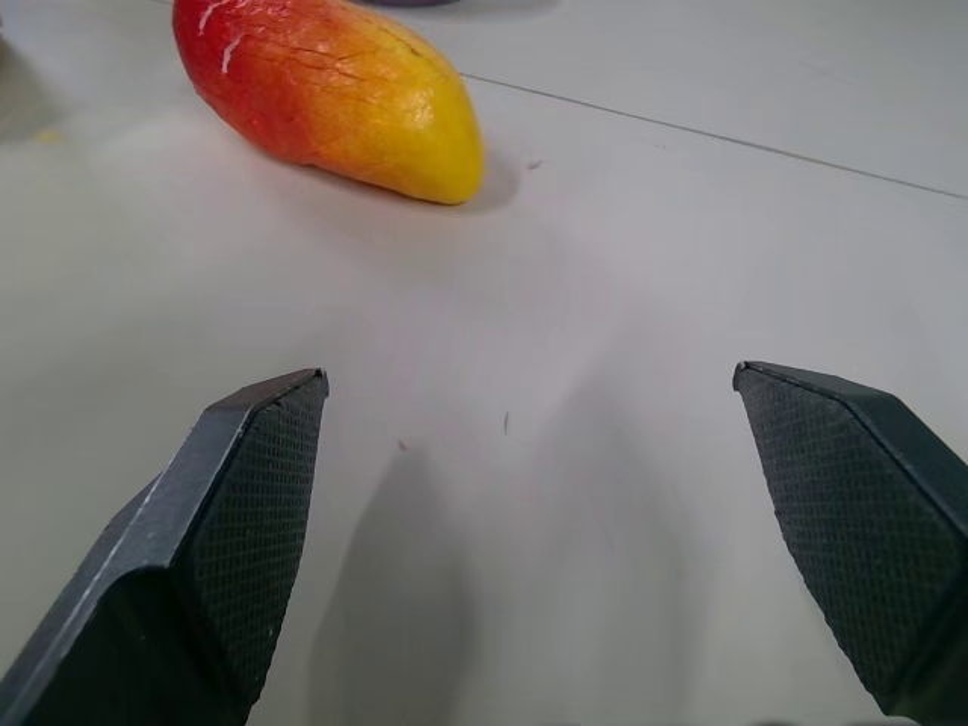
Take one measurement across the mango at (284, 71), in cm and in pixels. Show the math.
Real span ≈ 9.7 cm
Edge pixels: (175, 40), (476, 126)
Apparent span = √((476 - 175)² + (126 - 40)²) = 313 px
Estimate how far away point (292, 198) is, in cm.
18.1
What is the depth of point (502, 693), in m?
0.10
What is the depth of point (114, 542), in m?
0.06
